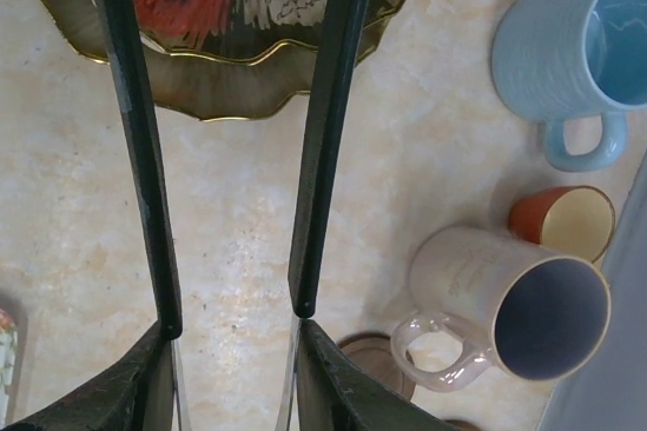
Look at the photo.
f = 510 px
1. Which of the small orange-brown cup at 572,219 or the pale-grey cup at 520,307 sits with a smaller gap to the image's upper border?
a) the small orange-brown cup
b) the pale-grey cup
a
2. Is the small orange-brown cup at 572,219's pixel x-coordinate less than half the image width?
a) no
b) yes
a
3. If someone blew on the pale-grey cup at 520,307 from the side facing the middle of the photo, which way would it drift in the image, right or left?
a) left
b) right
b
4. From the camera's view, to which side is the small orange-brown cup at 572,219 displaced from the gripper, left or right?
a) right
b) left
a
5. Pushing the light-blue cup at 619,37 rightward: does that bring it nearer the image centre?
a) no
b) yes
a
